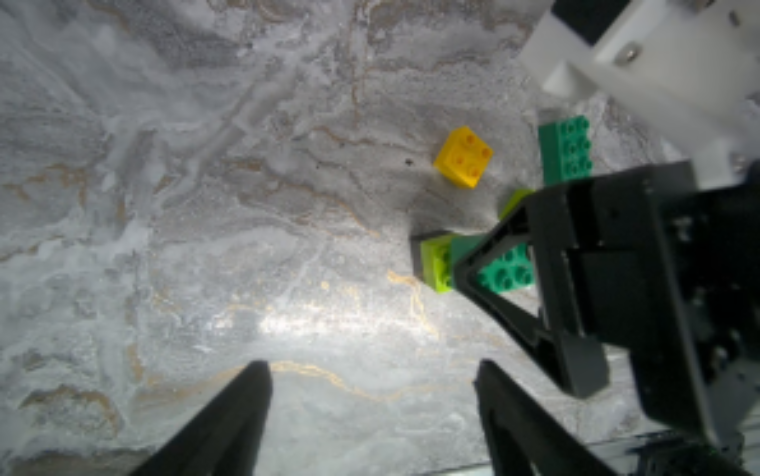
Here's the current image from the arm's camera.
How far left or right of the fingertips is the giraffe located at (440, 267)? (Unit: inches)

right: 1.7

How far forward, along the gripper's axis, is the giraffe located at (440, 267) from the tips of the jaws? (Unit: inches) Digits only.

3.5

